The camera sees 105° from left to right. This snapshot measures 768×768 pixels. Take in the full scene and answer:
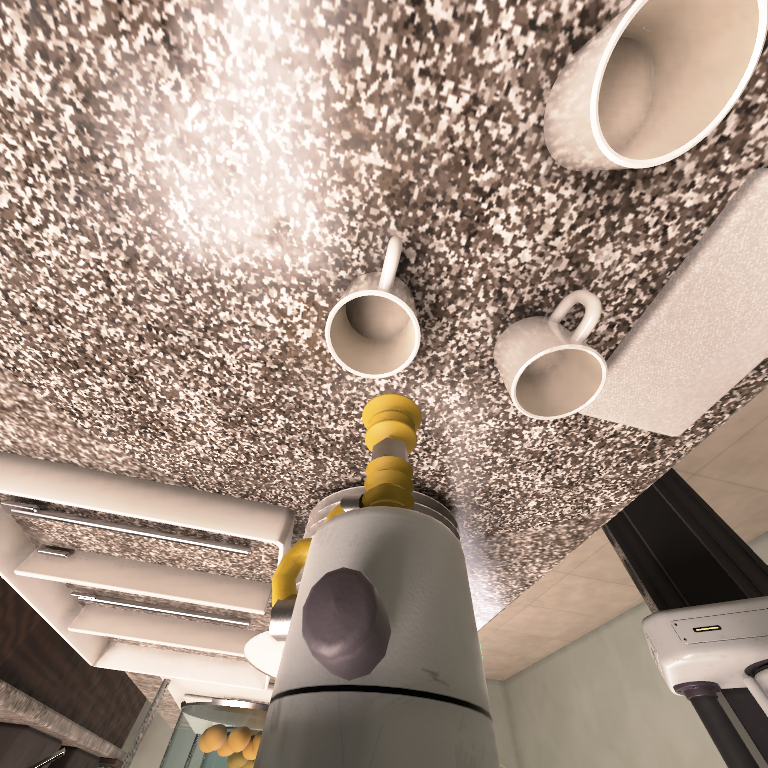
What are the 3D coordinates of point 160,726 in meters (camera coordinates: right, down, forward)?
(-2.174, 3.331, 2.873)

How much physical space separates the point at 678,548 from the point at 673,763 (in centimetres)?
262.4

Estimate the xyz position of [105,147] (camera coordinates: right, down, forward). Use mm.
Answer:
(-234, -199, 248)

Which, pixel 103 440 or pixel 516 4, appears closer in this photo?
pixel 516 4

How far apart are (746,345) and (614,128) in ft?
0.839

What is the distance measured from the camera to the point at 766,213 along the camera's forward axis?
236 millimetres

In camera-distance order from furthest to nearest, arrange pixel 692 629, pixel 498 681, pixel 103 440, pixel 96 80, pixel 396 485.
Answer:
pixel 498 681, pixel 692 629, pixel 103 440, pixel 96 80, pixel 396 485

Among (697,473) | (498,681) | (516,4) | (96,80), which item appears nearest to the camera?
(516,4)

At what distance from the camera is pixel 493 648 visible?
321.0cm

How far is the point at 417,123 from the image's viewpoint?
0.229 metres

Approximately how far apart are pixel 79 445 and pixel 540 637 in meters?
4.075

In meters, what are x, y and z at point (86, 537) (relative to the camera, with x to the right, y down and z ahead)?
(-0.611, 0.316, 0.607)

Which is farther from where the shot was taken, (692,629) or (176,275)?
(692,629)

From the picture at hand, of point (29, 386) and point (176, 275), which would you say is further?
point (29, 386)

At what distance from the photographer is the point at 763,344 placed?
0.294 metres

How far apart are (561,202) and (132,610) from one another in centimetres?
127.7

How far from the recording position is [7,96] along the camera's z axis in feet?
0.766

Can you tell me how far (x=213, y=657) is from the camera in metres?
1.004

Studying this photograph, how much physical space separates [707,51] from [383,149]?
0.652 ft

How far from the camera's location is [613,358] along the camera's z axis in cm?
32.1

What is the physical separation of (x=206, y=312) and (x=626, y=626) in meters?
3.832

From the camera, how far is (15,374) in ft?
1.264

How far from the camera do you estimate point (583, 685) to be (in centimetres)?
277.5
